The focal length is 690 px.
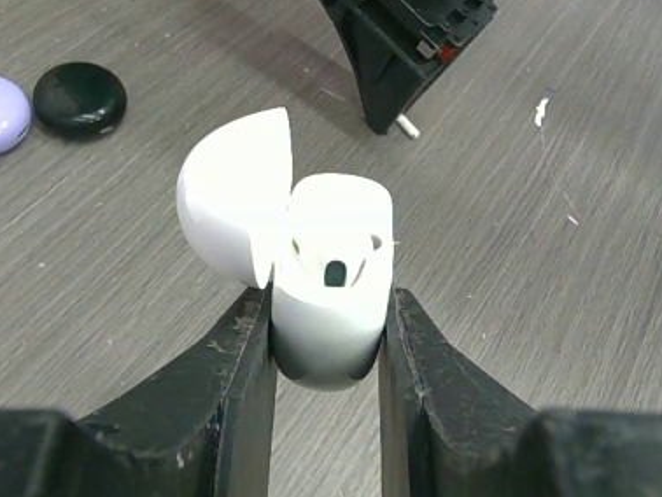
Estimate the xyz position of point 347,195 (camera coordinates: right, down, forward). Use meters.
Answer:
(0.003, -0.010, 0.127)

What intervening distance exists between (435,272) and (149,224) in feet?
0.51

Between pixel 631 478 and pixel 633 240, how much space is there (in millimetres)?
431

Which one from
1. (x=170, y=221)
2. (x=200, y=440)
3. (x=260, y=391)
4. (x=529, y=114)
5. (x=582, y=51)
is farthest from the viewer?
(x=582, y=51)

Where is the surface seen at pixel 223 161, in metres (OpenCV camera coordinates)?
(-0.019, -0.015, 0.118)

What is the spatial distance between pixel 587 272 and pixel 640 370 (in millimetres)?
62

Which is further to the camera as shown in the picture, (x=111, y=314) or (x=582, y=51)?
(x=582, y=51)

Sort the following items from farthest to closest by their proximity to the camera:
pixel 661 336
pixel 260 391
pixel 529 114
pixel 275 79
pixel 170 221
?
pixel 529 114, pixel 275 79, pixel 661 336, pixel 170 221, pixel 260 391

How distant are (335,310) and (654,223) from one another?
39.0 cm

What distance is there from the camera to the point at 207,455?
0.223 feet

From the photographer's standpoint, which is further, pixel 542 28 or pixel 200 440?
pixel 542 28

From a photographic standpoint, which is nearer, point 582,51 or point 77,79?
point 77,79

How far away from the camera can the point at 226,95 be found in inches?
16.35

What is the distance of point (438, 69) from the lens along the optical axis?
356mm

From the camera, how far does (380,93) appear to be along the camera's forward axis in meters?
0.39

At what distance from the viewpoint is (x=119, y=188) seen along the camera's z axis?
36.3cm

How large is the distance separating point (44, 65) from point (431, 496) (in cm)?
39.8

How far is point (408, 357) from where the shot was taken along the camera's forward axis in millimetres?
101

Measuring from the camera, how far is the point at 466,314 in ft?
1.22

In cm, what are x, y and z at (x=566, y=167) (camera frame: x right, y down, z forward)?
(15.5, -5.4, 44.9)

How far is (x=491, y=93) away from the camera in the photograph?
1.546ft

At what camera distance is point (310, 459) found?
0.31m

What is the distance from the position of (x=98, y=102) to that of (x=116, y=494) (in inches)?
13.85
